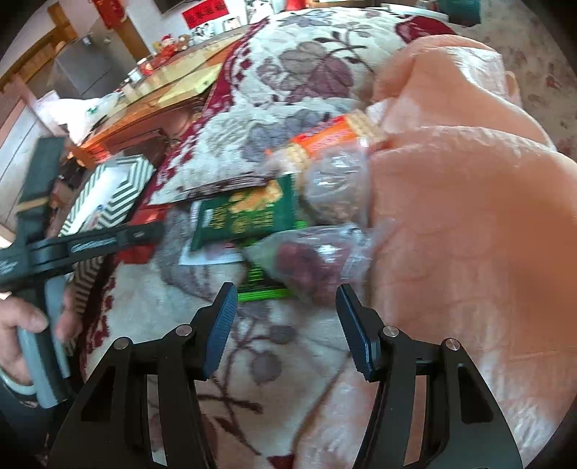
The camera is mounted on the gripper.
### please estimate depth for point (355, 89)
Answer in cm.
Roughly 28.4 cm.

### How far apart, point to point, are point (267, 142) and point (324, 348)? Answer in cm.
Roughly 23.3 cm.

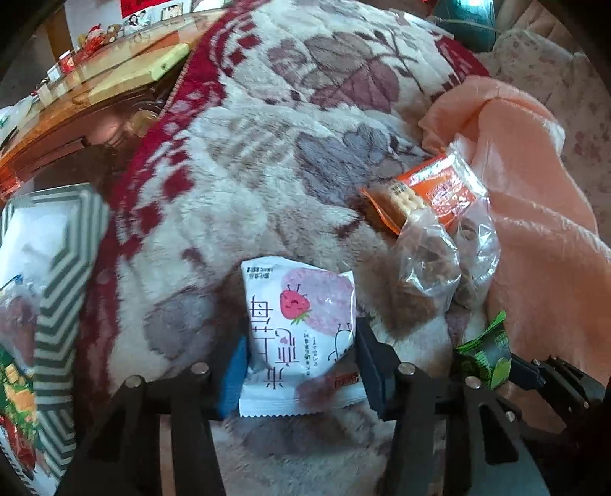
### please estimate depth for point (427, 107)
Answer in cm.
Roughly 22.9 cm.

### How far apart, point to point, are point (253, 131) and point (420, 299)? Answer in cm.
Roughly 18.3 cm.

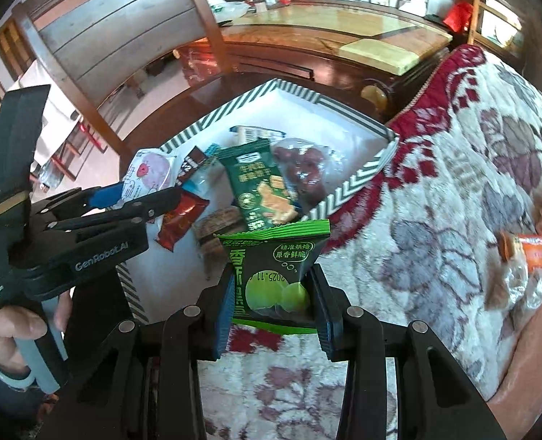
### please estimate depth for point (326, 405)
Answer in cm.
Roughly 14.0 cm.

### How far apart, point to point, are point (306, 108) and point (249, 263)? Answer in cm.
Roughly 27.2 cm.

